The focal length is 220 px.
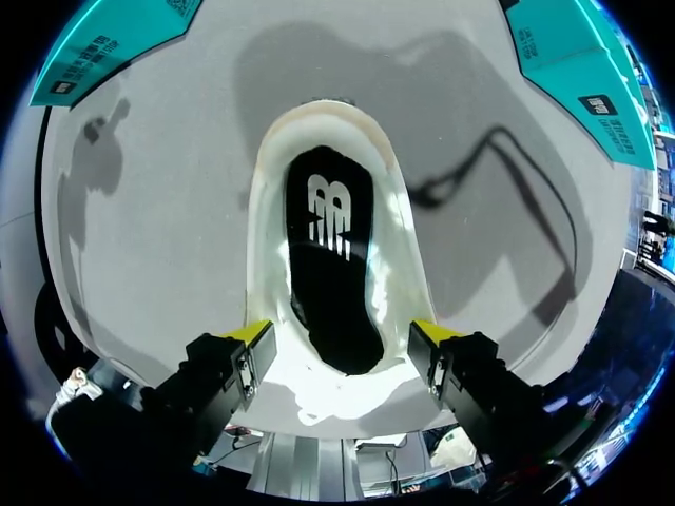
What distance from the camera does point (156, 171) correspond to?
16.7 cm

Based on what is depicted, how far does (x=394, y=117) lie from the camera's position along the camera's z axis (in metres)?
0.164

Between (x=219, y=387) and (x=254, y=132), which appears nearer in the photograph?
(x=219, y=387)

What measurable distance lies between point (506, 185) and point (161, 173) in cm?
35.8

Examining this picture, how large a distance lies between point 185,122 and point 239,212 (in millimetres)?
113

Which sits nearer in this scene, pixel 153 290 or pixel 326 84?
pixel 326 84

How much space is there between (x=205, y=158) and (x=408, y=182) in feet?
0.607

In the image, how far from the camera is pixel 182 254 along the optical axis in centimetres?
19.3

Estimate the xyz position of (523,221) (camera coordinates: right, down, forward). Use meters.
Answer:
(0.211, -0.025, 0.192)

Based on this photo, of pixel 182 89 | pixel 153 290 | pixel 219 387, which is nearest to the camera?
pixel 219 387

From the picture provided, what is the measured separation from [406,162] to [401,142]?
18mm

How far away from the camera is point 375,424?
0.285 meters

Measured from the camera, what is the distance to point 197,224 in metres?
0.185

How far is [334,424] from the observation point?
0.281m

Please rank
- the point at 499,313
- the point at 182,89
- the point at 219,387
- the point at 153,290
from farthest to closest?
the point at 499,313 > the point at 153,290 > the point at 182,89 > the point at 219,387

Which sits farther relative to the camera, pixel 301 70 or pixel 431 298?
pixel 431 298

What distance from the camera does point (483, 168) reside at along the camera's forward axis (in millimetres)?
176

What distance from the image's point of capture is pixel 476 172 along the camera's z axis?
0.178 meters

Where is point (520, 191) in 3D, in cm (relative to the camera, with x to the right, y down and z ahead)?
(19.9, -5.8, 18.2)

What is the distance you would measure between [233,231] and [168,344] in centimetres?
22.4

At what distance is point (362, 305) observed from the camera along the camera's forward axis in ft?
0.483

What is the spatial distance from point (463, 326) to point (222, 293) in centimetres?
27.7

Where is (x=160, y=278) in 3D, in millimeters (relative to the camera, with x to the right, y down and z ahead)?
(-213, 42, 201)
